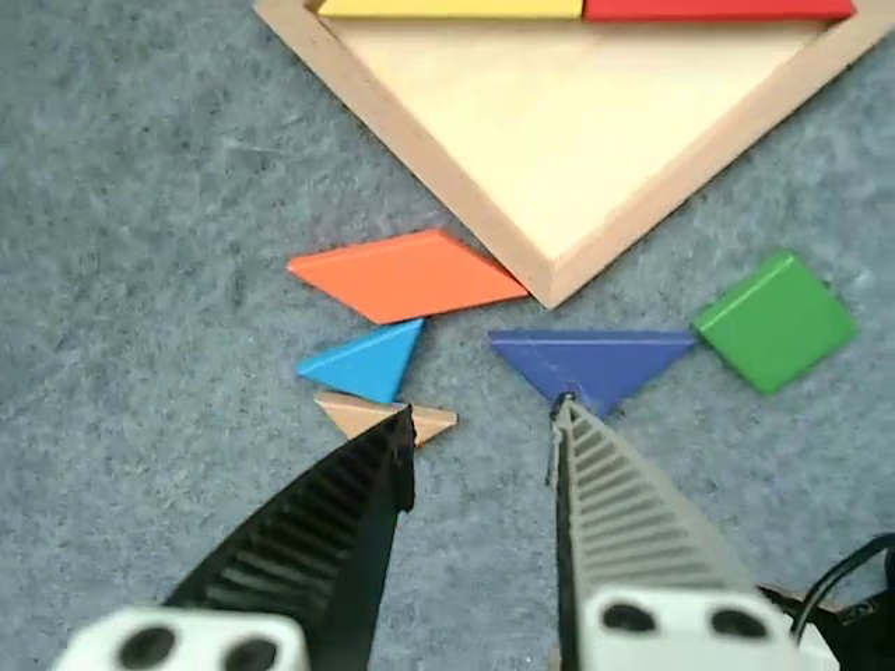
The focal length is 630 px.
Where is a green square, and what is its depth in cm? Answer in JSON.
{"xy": [778, 322], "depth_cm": 19.6}
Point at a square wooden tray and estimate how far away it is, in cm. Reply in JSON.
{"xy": [561, 133], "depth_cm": 18.2}
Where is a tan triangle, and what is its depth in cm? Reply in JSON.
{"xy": [353, 413], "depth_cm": 21.3}
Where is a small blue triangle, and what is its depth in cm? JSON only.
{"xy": [365, 366], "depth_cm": 20.7}
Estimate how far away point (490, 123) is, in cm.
18.2
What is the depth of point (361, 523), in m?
0.10
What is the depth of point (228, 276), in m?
0.20
